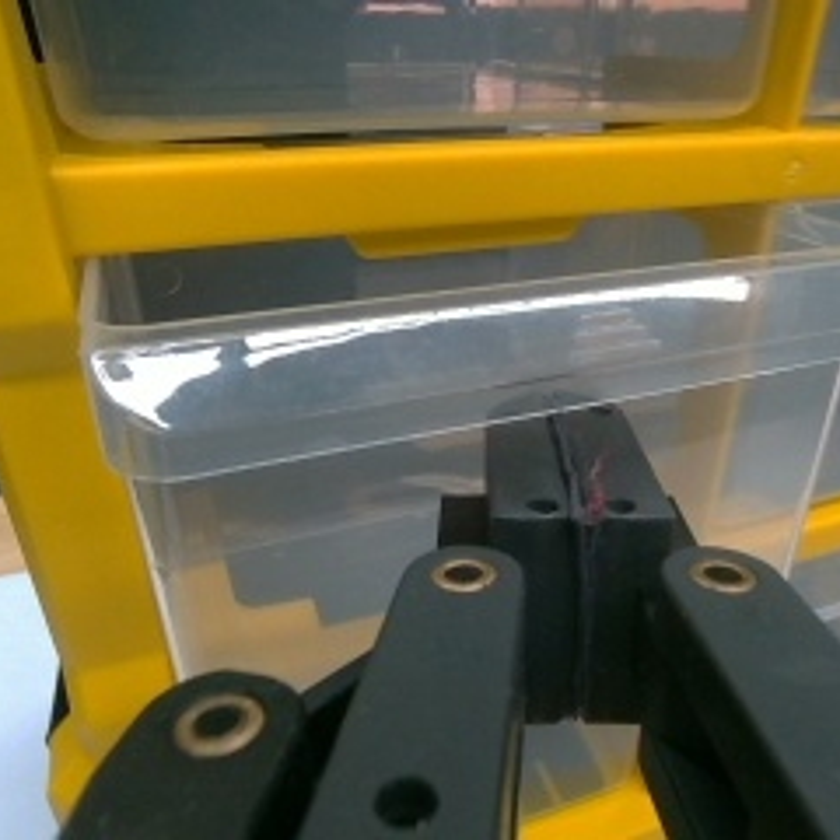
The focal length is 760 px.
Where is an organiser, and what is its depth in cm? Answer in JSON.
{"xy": [180, 68], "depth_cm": 10.0}
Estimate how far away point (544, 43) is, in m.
0.115
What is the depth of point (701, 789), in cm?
7.1
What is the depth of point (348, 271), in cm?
12.1
